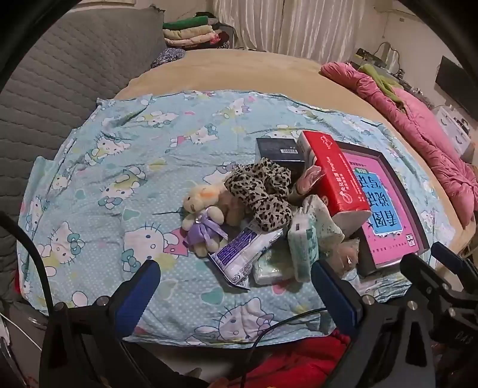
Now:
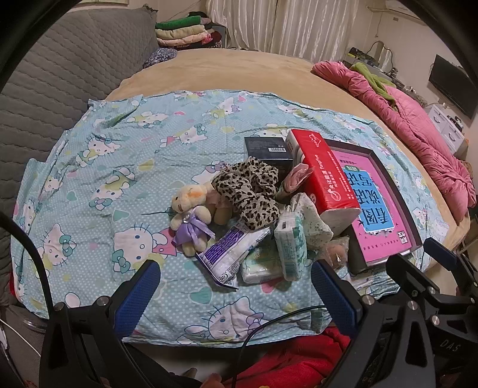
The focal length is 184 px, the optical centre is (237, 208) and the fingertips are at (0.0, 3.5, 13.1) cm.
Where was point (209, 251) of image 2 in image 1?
[222, 251]
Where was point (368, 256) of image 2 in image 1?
[377, 259]
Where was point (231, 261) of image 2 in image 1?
[244, 262]
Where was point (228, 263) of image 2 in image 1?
[241, 264]
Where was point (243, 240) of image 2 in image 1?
[256, 241]
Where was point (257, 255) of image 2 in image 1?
[270, 257]
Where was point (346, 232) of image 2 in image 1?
[357, 235]
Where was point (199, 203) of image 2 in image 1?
[211, 203]
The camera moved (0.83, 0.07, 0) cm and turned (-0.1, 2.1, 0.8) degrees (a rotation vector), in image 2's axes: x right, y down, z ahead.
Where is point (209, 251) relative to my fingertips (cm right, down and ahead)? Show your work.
Match in image 1: (222, 251)
Lens distortion: small
Corrected for the turn = (222, 251) rotated by (0.1, -2.1, -0.8) degrees = (216, 251)
Shift in x = 216 − 209 = 7 px, too small to triangulate
Depth ≈ 22.6 cm
Right of the camera = (x − centre x) × depth ÷ focal length = (209 − 237) × 22.6 ÷ 184 = -3.4 cm
Down from the camera = (y − centre y) × depth ÷ focal length = (251 − 208) × 22.6 ÷ 184 = 5.3 cm
From the fingertips = (right, down, depth) − fingertips = (-3.4, 5.3, 22.6) − (0.0, 3.5, 13.1) = (-3.4, 1.8, 9.5) cm
Would closing now pinch that exact spot? no
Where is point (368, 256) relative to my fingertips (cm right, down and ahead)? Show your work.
Match in image 1: (377, 259)
Lens distortion: too large to triangulate
Depth ≈ 25.0 cm
Right of the camera ≈ 22.7 cm
Down from the camera ≈ 8.3 cm
From the fingertips = (right, down, depth) − fingertips = (22.7, 8.3, 25.0) − (0.0, 3.5, 13.1) = (22.7, 4.8, 11.9) cm
Would closing now pinch that exact spot? no
